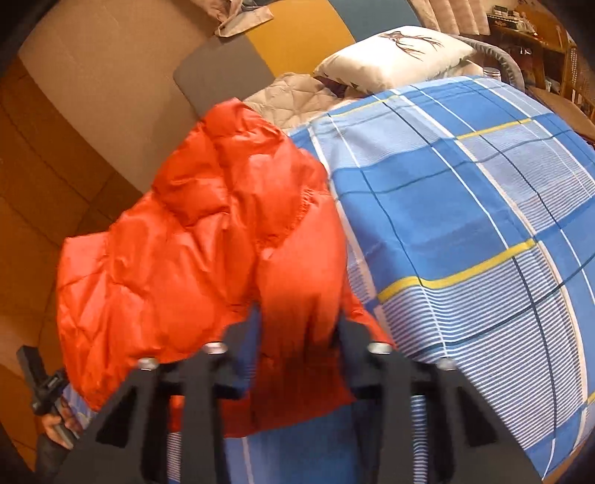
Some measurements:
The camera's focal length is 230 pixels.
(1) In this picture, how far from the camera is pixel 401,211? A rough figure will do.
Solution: About 19cm.
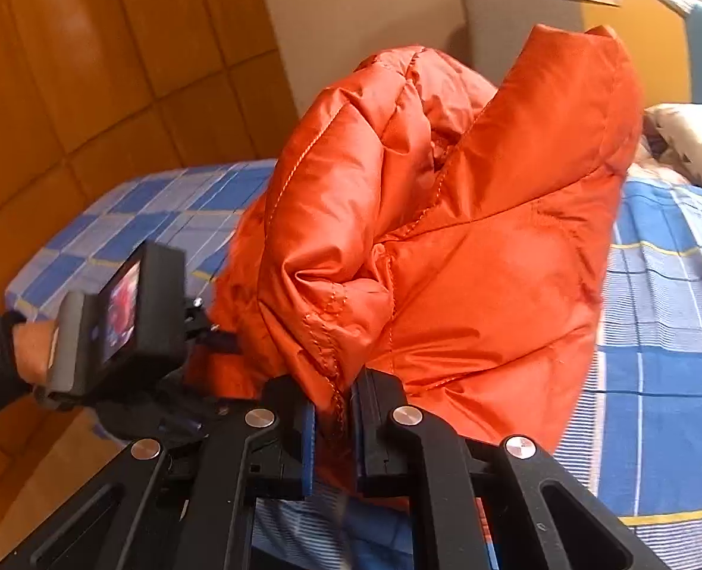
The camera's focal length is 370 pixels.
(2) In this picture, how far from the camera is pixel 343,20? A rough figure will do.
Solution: About 130cm.
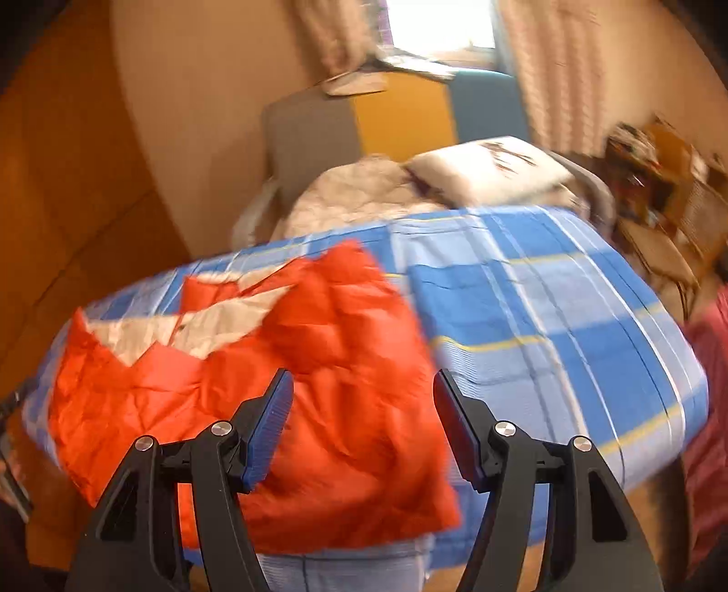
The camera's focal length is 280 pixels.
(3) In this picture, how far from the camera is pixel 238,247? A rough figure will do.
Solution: About 75cm.
